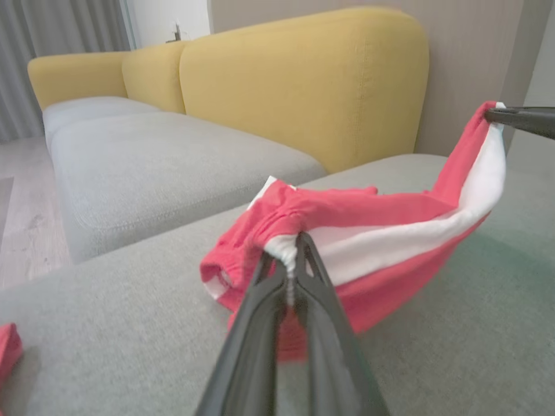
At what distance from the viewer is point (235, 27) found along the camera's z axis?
1.495m

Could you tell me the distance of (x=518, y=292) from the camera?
23.1cm

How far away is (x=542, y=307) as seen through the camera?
217 millimetres

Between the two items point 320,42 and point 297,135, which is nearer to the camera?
point 320,42

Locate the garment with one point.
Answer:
(383, 231)

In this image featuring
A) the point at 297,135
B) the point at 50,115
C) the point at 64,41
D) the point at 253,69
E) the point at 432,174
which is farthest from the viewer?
the point at 64,41

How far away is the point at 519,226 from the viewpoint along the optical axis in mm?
327

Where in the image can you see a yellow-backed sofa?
(302, 81)

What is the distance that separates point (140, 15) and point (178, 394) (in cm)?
316.9

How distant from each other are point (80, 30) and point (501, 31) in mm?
3491

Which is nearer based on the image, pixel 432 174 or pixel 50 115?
pixel 432 174

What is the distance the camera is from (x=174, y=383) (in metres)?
0.176

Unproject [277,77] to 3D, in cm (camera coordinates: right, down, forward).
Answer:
(0.1, -38.4, 84.6)

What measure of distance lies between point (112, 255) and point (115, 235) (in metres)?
0.160

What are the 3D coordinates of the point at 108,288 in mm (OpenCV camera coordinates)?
(-159, 76, 266)

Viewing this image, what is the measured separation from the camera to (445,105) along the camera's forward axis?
0.782 meters

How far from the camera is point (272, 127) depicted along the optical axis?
0.925 m

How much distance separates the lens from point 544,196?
0.403 m

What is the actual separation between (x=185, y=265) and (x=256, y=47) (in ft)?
2.751
